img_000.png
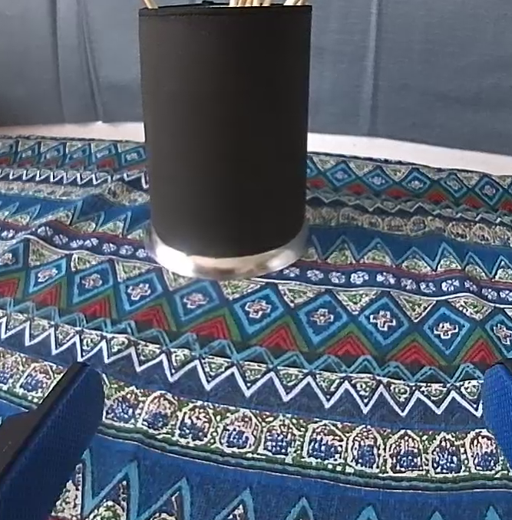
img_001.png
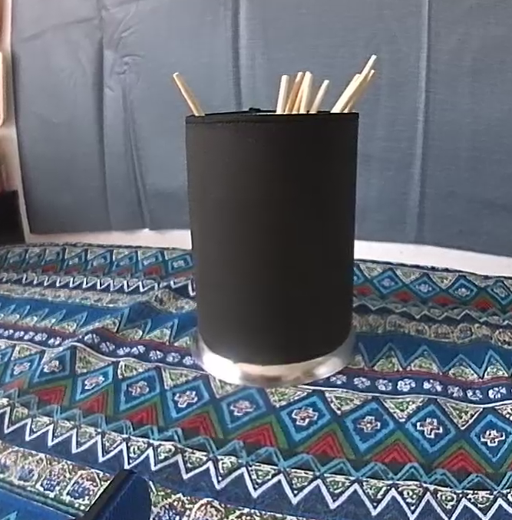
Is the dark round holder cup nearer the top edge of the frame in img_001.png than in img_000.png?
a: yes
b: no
b
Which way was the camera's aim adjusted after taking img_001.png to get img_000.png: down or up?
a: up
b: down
b
